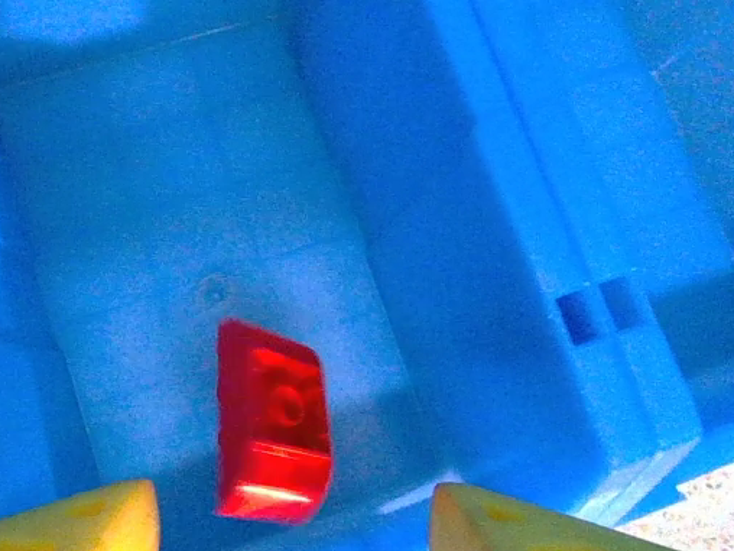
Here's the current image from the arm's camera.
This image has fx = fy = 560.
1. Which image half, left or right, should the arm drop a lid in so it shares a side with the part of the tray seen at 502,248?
Right.
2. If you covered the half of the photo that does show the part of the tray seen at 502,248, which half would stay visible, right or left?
Left.
